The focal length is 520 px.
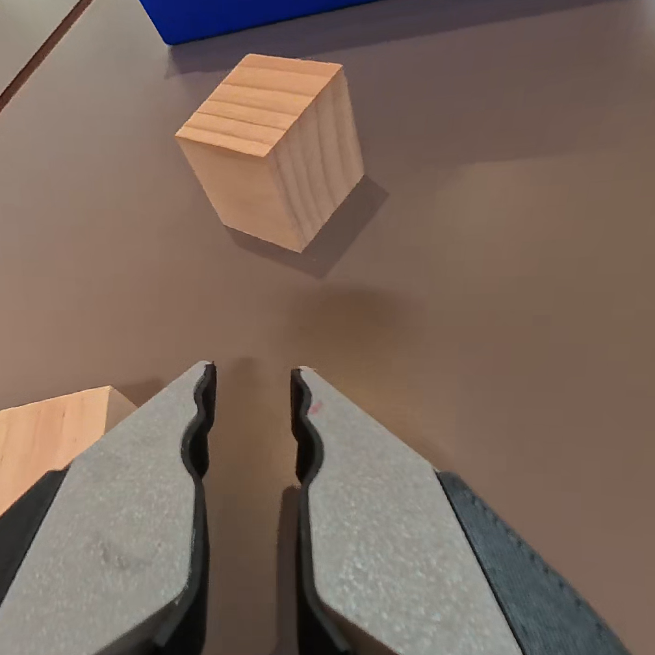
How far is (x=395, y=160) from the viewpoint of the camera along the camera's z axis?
0.260 meters

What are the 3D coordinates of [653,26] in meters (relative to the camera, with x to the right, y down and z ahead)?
(0.131, -0.119, 0.266)

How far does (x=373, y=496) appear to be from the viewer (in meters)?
0.087

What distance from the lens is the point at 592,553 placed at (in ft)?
0.483

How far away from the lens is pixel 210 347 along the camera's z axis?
8.78 inches

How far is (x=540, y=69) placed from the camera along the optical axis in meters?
0.269

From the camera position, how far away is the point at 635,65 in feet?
0.836

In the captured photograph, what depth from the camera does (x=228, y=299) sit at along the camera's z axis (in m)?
0.237

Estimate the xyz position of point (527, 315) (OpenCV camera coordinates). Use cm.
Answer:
(6.7, -0.1, 19.7)

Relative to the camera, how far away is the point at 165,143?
322mm

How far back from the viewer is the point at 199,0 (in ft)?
1.152

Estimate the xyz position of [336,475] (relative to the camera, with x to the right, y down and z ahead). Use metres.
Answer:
(0.001, 0.027, 0.091)
